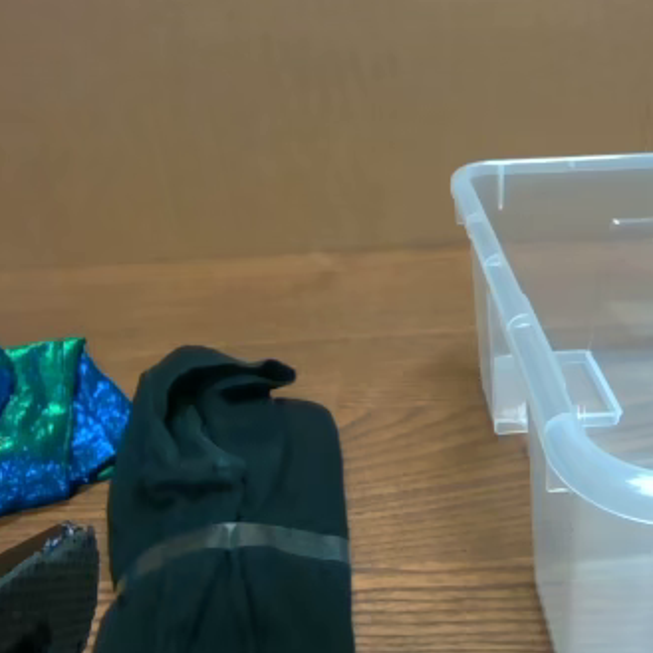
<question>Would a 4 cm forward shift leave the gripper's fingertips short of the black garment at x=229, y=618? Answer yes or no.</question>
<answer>yes</answer>
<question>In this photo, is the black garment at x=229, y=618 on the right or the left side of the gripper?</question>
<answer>left</answer>
